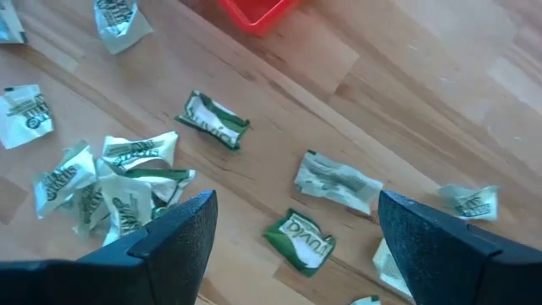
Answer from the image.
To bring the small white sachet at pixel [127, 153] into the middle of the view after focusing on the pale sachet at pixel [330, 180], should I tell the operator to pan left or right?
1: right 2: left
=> 2
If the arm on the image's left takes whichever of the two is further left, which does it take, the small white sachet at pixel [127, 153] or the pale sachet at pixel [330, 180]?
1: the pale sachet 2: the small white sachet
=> 2
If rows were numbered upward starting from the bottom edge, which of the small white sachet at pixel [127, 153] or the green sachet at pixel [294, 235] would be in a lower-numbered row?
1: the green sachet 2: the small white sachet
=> 1
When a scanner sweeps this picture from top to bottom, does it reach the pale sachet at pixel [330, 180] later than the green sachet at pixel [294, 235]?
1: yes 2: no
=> 2
